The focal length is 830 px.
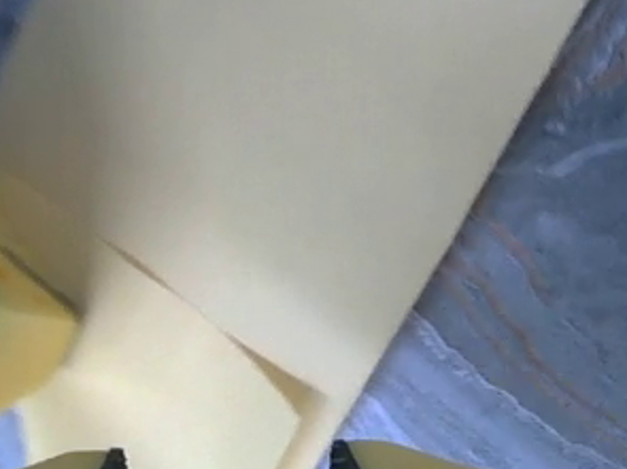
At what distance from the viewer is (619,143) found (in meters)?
0.126

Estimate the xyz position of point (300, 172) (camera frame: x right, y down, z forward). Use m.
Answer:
(-0.002, -0.011, 0.143)

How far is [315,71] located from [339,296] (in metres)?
0.038

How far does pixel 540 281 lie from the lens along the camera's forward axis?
132 millimetres

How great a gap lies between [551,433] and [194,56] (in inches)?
3.39

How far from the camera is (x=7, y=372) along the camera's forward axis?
0.458ft

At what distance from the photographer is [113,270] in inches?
6.16

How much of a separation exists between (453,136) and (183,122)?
0.049 meters

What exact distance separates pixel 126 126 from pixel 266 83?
0.097ft

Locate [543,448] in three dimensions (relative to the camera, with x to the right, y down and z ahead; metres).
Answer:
(0.035, 0.032, 0.134)

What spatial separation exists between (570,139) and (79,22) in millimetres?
92

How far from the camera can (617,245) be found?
0.128 meters

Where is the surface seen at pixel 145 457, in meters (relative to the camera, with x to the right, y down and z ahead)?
(-0.032, 0.042, 0.157)

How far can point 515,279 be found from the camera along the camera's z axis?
0.133 m

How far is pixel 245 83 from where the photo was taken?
145 mm

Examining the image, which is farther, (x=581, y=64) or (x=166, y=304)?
(x=166, y=304)

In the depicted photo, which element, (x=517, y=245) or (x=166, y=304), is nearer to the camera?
(x=517, y=245)

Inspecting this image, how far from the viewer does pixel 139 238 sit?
155 mm

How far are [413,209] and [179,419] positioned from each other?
58mm

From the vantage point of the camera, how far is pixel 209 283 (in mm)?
150

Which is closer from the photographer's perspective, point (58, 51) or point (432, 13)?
point (432, 13)
